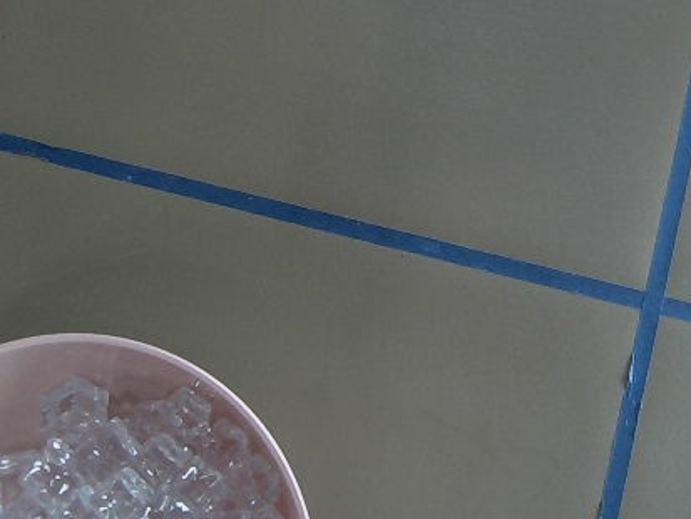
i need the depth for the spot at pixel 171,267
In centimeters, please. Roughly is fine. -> 42 cm.
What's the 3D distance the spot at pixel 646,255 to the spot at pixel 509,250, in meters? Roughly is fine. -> 0.07 m.
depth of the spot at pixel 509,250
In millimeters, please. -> 409 mm.
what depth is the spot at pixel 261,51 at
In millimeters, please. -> 431 mm.
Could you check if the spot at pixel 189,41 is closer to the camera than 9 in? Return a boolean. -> False
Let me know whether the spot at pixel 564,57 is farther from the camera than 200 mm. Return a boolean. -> True
